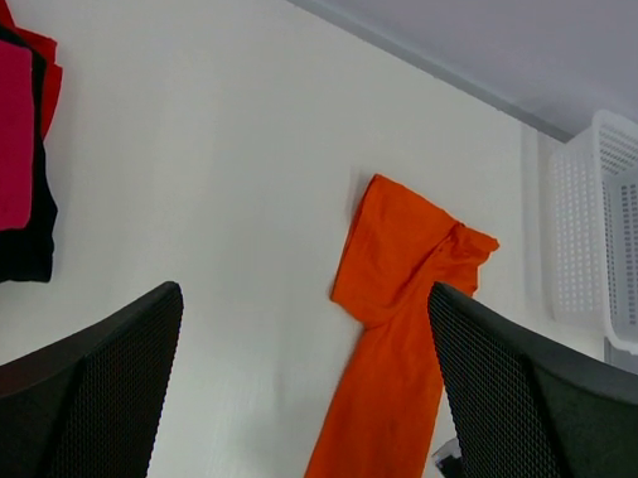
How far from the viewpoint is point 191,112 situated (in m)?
0.518

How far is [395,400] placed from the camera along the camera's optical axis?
577mm

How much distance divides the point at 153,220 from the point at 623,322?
786 millimetres

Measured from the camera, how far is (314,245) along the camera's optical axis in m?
0.566

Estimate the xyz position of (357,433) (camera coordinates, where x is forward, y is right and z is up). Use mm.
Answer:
(543, 42, -213)

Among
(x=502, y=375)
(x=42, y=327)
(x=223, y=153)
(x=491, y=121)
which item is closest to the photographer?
(x=502, y=375)

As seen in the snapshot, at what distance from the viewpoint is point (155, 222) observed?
1.579 feet

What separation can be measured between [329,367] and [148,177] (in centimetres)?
27.9

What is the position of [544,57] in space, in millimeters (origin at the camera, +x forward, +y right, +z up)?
(682, 313, 252)

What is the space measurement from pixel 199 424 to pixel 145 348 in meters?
0.395

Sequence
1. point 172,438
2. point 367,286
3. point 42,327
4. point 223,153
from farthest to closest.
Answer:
point 367,286
point 223,153
point 172,438
point 42,327

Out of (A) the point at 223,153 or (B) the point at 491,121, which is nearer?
(A) the point at 223,153

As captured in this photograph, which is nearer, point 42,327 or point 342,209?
point 42,327

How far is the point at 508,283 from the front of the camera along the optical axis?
2.349ft

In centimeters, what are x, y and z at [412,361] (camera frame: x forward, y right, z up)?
(59.4, 11.2, -14.6)

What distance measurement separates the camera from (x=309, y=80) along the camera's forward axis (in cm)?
60.1

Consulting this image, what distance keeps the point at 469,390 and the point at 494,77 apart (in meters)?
0.722

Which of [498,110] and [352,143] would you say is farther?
[498,110]

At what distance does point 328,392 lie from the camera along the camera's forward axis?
21.47 inches

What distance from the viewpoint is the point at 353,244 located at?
57.9 centimetres

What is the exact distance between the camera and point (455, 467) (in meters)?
0.405

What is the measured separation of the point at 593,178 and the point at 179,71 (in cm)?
57.5

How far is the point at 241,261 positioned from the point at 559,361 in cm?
44.9
